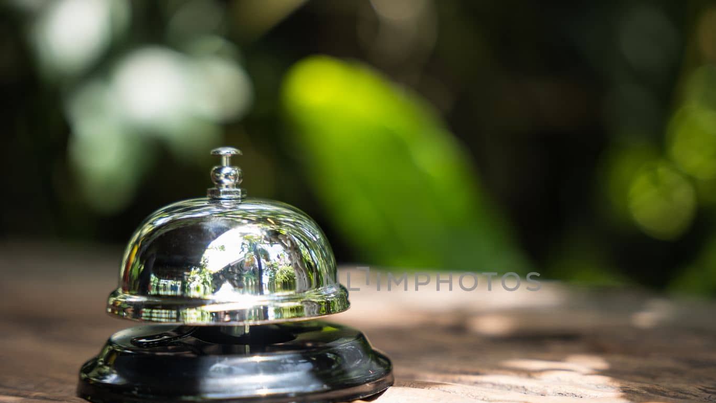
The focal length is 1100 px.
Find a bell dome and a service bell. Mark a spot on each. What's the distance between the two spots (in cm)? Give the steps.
Bell dome: pixel (228, 261), depth ≈ 29.0 cm
Service bell: pixel (231, 313), depth ≈ 28.4 cm
Gap across the image ≈ 1.4 cm
Depth gap = 29.0 - 28.4 = 0.6 cm
Distance = √(gap across the image² + depth gap²) = √(1.4² + 0.6²) = 1.5 cm
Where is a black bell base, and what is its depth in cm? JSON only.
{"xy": [233, 368], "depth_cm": 28.7}
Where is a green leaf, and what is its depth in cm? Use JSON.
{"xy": [393, 172], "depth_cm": 71.7}
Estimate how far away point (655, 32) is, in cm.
87.2
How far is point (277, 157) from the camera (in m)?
0.986
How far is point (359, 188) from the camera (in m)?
0.726
